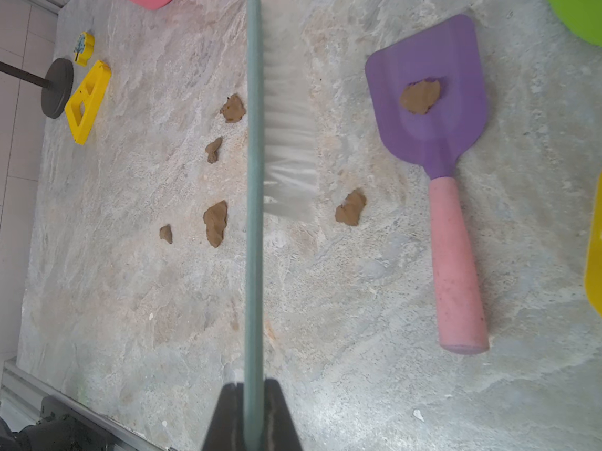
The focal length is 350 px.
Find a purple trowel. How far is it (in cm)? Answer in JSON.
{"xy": [426, 139], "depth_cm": 25.5}
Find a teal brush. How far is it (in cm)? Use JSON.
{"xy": [282, 137], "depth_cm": 12.3}
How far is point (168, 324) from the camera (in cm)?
41.7
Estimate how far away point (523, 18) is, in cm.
23.5
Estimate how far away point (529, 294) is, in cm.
21.3
